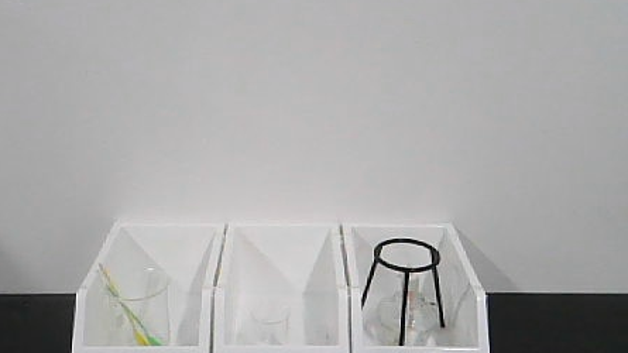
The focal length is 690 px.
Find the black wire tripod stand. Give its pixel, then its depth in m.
(429, 267), 0.972 m
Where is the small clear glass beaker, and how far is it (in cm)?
(271, 318), 93.2 cm
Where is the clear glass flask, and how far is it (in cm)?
(421, 302), 87.7 cm
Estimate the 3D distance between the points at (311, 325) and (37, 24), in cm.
51.8
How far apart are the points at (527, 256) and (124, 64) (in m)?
0.611
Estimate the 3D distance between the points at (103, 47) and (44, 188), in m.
0.215
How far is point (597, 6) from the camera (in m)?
0.854
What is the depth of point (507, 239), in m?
0.980
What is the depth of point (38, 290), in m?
1.013
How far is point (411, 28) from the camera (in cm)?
85.8
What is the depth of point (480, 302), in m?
0.798
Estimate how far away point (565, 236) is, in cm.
98.3
